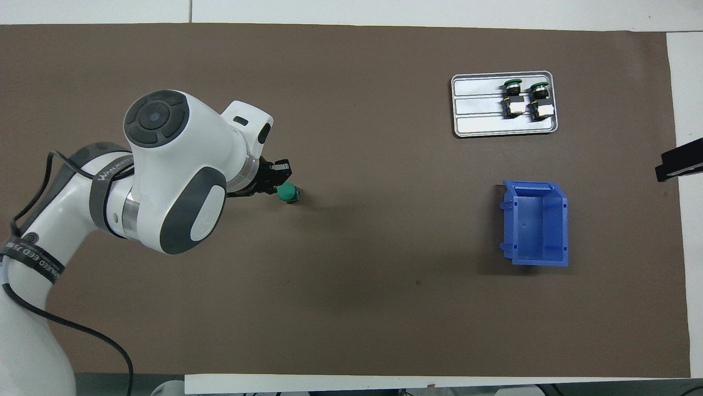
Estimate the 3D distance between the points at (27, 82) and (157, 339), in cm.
66.9
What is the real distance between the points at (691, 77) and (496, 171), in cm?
51.7
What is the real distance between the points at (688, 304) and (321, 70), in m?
0.981
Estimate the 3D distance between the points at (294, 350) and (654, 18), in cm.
113.6
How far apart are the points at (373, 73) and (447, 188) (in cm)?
31.8
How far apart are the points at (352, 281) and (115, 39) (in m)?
0.789
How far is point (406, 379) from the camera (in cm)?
81.9
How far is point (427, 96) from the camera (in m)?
0.876
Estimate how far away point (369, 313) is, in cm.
83.1
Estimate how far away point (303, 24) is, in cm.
88.5
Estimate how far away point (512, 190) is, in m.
0.805
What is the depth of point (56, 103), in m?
0.876
